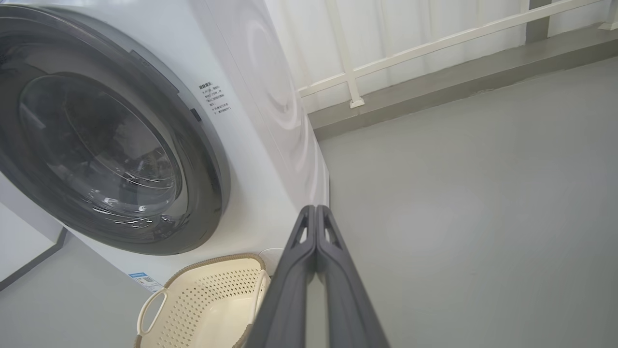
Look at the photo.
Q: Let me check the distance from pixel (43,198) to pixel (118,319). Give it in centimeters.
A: 51.4 cm
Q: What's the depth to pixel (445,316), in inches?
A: 17.9 in
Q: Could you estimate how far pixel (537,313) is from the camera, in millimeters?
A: 398 mm
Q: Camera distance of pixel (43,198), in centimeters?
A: 51.8 cm
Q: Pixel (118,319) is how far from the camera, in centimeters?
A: 80.0 cm
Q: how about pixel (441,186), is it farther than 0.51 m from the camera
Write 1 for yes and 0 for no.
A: 1
